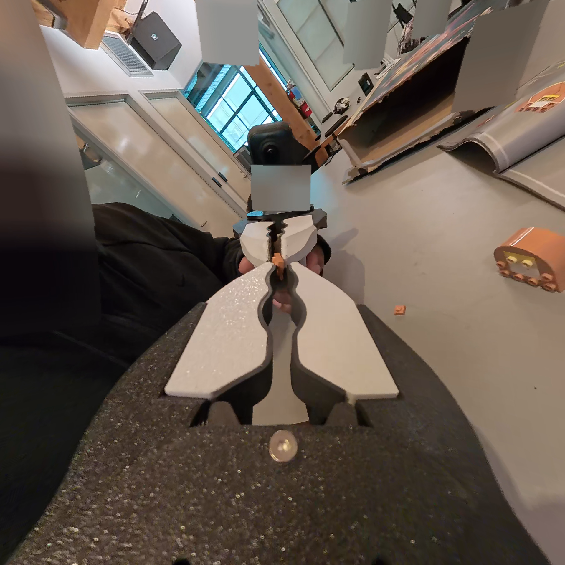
Relative to the camera, the small orange plate near column 399, row 310 sits at a depth of 20 cm.
From the lens, the open booklet near column 504, row 146 is about 20 cm away.
Between the small orange plate near column 399, row 310 and the open booklet near column 504, row 146, the distance is 16 cm.
The camera sees point column 388, row 341 at a depth of 8 cm.
Out of point column 171, row 280 and point column 178, row 401, closest to the camera is point column 178, row 401.
The distance of point column 550, row 500 from point column 178, row 401 is about 15 cm.
